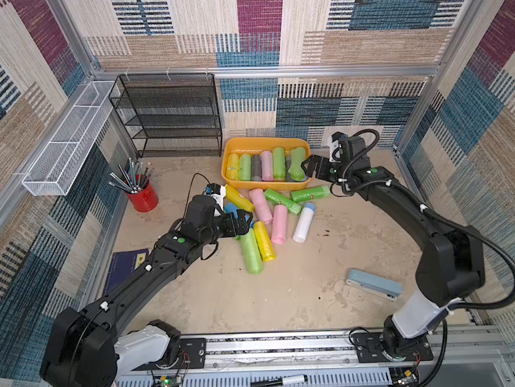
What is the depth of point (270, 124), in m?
1.168
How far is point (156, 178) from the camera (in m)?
1.149
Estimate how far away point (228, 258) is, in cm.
92.6
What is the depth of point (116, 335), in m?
0.425
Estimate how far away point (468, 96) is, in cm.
85.7
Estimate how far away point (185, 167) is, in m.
1.178
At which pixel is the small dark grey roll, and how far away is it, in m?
(256, 160), 1.144 m
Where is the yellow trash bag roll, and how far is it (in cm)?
(233, 163), 113.0 cm
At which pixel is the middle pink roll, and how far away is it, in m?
(280, 212), 0.994 m
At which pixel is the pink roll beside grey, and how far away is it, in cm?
(267, 155), 116.2 cm
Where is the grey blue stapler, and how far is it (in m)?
(389, 289), 0.796 m
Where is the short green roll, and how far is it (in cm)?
(294, 207), 100.6 cm
